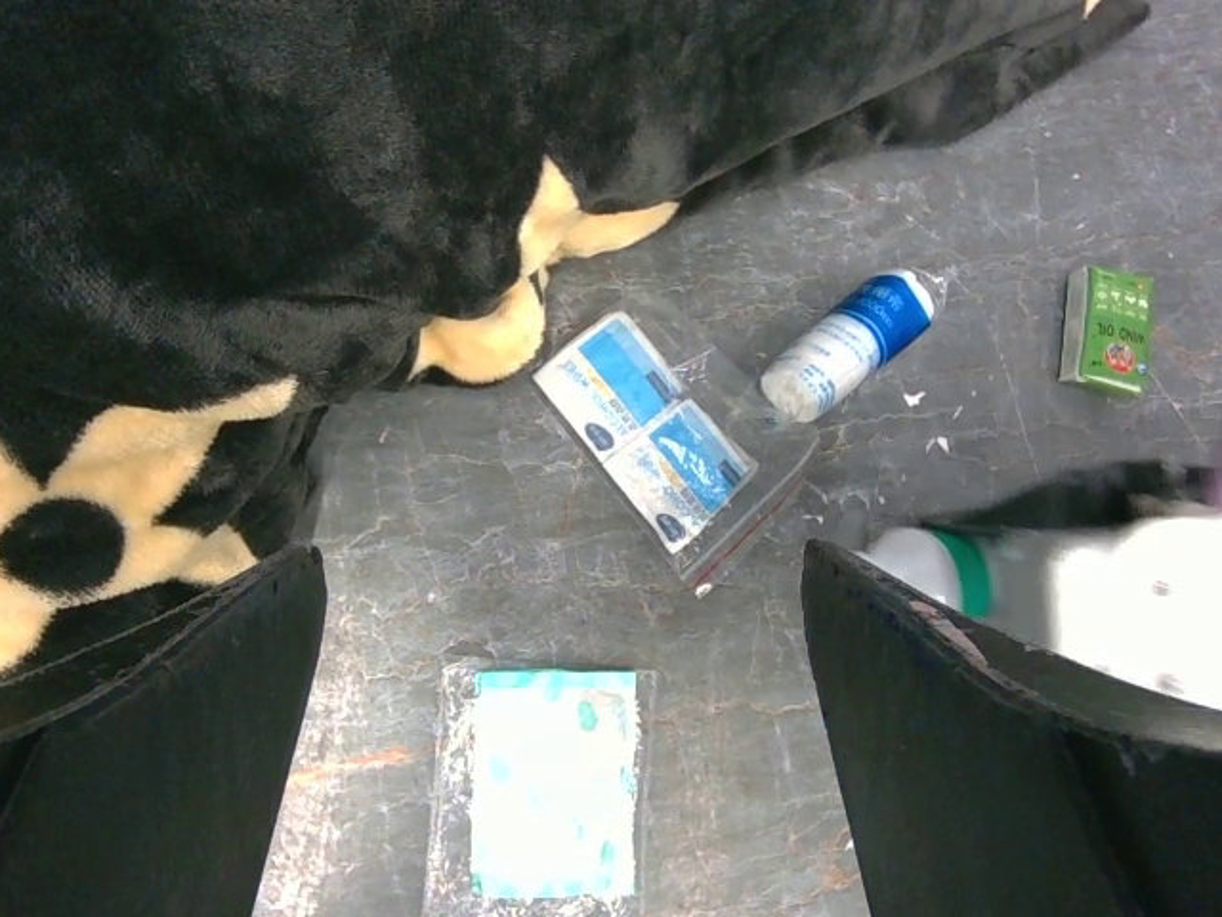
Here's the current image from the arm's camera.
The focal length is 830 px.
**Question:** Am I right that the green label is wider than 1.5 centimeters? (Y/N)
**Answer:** Y.

